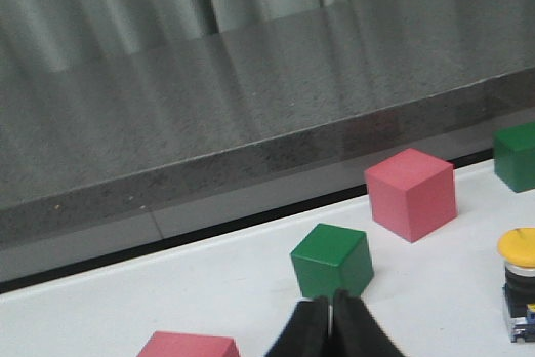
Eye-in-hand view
<question>Not the length, the width: how wide is the pink cube at [411, 187] (m)? Leave out the unit.</question>
<answer>0.088</answer>
